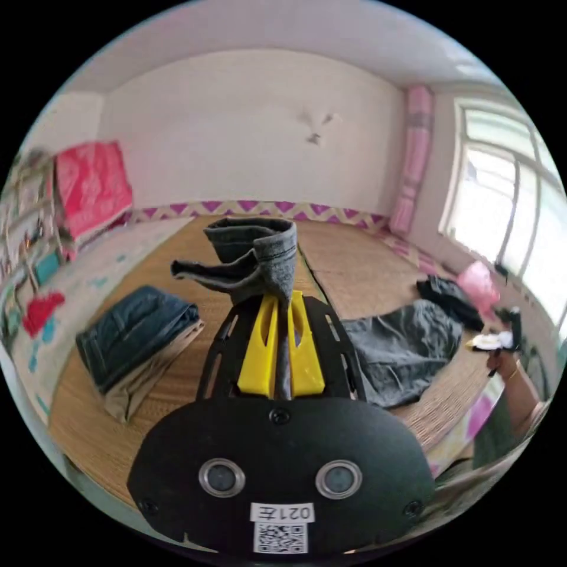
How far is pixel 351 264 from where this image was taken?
3.390 ft

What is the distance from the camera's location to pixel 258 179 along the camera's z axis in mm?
1744

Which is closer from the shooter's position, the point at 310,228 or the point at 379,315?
the point at 379,315

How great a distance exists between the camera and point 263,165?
1.650 metres

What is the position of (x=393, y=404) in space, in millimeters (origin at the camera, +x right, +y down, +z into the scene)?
(278, 303, 313)

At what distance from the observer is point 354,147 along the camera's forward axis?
157.7 centimetres

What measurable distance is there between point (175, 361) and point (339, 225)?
212.2 centimetres

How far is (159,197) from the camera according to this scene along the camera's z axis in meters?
1.581

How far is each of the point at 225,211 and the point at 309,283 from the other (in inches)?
66.23

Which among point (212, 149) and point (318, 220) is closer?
point (212, 149)

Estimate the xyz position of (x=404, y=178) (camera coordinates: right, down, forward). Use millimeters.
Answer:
(1592, -1473, 1620)

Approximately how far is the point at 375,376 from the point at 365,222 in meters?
2.355

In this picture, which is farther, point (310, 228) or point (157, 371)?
point (310, 228)

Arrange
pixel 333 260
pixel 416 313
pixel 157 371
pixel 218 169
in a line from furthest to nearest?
pixel 218 169, pixel 333 260, pixel 416 313, pixel 157 371

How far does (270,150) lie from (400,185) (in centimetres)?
183.8

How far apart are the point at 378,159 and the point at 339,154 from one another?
1.968ft

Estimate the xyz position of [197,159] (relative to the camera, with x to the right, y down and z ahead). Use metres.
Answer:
(-1.056, -1.508, 1.456)

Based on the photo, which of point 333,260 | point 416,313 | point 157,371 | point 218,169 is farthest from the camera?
point 218,169

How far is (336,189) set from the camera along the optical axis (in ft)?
6.286

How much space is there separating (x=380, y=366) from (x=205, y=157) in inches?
94.41

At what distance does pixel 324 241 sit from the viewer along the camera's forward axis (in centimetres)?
135.7

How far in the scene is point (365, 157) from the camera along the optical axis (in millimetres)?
1659

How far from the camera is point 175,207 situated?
1.694 m
